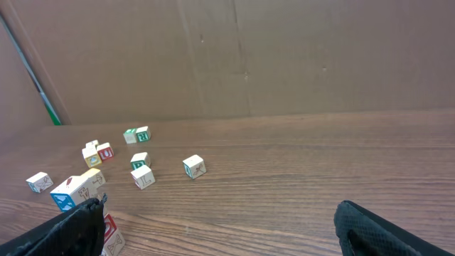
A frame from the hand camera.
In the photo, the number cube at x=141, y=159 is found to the left of the gripper.
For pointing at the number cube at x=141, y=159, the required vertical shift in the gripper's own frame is down.
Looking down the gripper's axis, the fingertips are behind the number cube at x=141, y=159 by 33.2 cm.
